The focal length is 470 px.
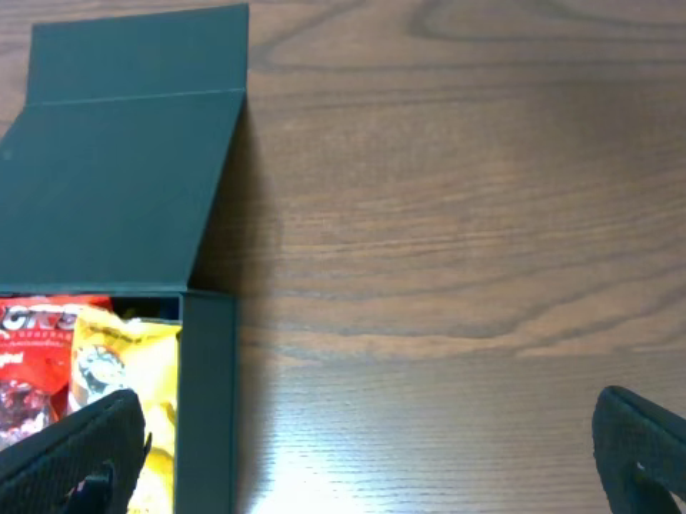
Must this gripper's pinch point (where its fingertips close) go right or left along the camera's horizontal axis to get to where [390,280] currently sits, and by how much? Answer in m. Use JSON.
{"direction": "right", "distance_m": 0.032}

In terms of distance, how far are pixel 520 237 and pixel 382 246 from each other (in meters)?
0.100

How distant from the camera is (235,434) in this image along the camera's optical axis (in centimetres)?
34.0

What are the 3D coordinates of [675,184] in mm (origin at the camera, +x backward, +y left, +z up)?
(-313, -234, 51)

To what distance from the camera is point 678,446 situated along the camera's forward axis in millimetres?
67

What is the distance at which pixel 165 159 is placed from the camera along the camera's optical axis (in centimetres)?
33.7

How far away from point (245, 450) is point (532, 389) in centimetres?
21.0

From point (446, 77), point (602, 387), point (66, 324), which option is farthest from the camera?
point (446, 77)

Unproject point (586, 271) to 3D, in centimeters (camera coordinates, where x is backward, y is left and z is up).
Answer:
(-31.7, -17.1, -1.0)

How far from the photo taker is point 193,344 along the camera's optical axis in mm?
286

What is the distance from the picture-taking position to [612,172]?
32.2 centimetres

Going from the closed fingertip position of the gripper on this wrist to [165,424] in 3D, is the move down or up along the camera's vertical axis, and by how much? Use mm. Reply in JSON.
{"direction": "down", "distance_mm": 69}

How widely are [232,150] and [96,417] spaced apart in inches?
12.38

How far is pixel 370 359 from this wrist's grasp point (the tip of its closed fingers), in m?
0.244

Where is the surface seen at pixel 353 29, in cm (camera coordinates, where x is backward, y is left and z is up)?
(-36.9, -0.9, 18.3)

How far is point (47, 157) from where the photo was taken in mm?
360

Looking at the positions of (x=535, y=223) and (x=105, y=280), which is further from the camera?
(x=535, y=223)

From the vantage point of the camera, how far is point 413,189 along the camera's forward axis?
345 millimetres

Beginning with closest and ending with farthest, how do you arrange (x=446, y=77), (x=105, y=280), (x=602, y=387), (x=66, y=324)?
(x=105, y=280) < (x=602, y=387) < (x=66, y=324) < (x=446, y=77)

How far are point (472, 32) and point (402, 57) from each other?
0.187ft

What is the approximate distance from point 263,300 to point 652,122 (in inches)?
12.30

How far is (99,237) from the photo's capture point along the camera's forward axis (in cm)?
30.4

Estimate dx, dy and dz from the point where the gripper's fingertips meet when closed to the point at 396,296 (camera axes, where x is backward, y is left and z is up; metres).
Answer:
(-0.243, -0.036, 0.006)

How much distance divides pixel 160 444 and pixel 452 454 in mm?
191

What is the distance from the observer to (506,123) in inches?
13.36

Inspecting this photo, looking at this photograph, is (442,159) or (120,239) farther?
(442,159)

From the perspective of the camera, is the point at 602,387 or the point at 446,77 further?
the point at 446,77
